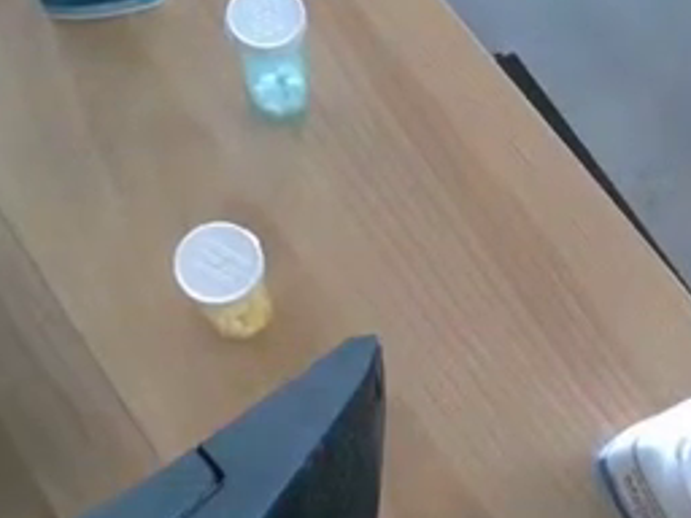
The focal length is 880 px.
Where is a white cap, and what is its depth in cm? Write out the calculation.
Position in the image: (219, 254)
Opposite edges: (174, 263), (263, 263)
Size in pixels = 263 - 174 = 89 px
True size ~ 2.6 cm
Distance = focal length * true size / size in pixels = 880 * 2.6 / 89 = 25.7 cm
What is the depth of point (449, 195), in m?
0.351
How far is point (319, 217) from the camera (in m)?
0.340
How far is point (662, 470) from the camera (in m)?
0.255
